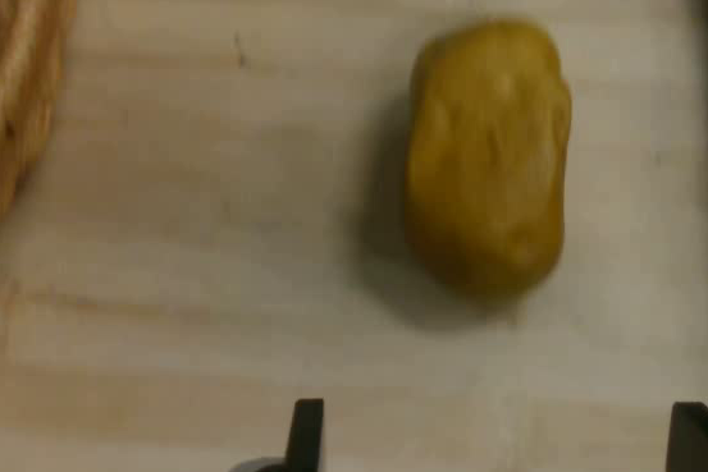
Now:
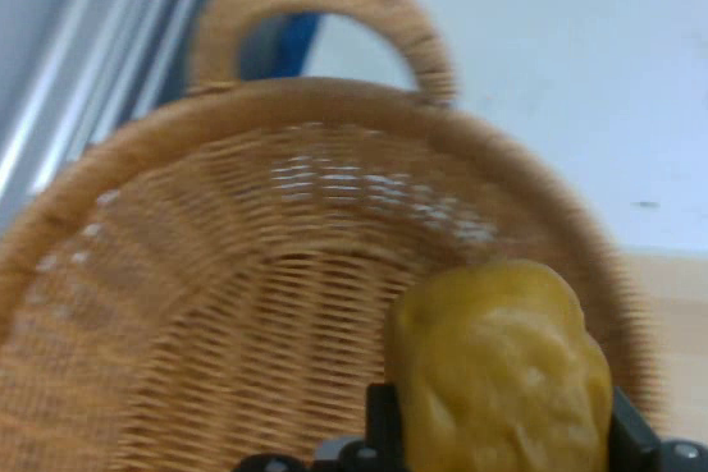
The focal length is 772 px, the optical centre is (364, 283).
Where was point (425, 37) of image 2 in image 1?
out of view
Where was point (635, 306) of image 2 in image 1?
out of view
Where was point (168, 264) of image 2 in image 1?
out of view
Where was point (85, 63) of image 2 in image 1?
out of view
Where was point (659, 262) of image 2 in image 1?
out of view
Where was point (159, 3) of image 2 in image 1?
out of view
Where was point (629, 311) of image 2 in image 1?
out of view
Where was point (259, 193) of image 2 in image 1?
out of view
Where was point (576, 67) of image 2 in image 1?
out of view
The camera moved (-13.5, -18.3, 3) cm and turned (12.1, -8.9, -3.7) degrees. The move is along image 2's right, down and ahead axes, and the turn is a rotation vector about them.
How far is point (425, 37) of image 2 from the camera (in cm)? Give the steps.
Match in image 1: out of view, so can't triangulate
Estimated depth ≈ 29.3 cm
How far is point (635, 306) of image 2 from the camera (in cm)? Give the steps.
Match in image 1: out of view, so can't triangulate
Estimated depth ≈ 27.6 cm
